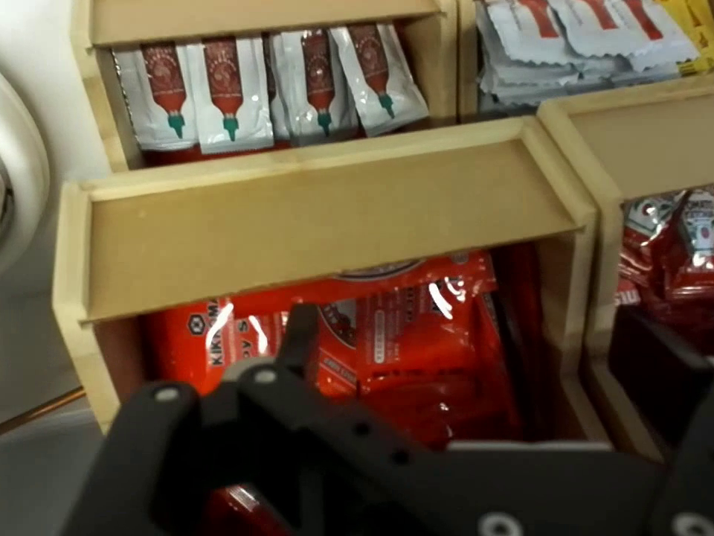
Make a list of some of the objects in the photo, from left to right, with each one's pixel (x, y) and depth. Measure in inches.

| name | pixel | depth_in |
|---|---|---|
| white condiment packet | [155, 80] | 10.1 |
| red ketchup packet | [195, 345] | 7.3 |
| white condiment packet | [228, 74] | 10.3 |
| white condiment packet | [277, 109] | 10.9 |
| white condiment packet | [320, 108] | 10.9 |
| white condiment packet | [378, 77] | 10.5 |
| red ketchup packet | [474, 267] | 7.4 |
| white condiment packet | [509, 71] | 9.4 |
| white condiment packet | [596, 67] | 9.7 |
| red ketchup packet | [647, 221] | 8.3 |
| white condiment packet | [669, 44] | 9.8 |

